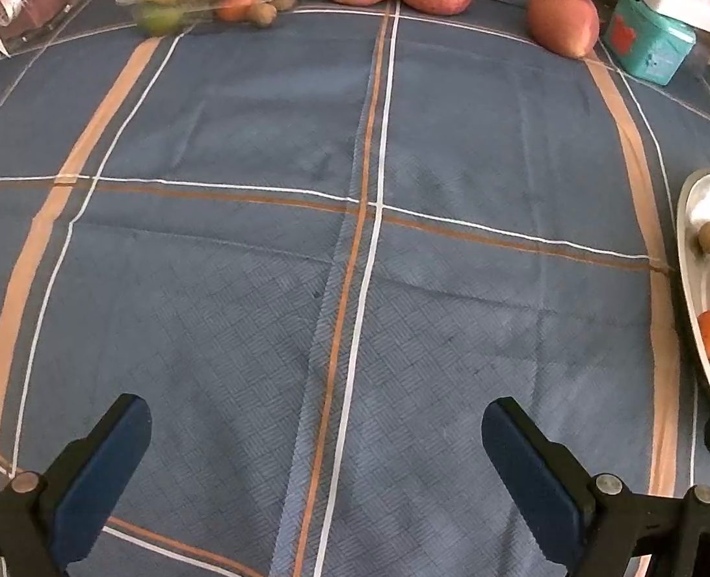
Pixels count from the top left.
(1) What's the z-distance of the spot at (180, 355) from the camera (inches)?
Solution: 7.4
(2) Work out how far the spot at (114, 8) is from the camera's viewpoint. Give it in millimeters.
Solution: 329
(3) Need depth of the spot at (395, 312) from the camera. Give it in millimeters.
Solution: 199
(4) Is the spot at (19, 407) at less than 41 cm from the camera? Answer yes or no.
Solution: Yes
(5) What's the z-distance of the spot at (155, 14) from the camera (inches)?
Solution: 10.4
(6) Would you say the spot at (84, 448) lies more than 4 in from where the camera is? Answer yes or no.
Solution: No
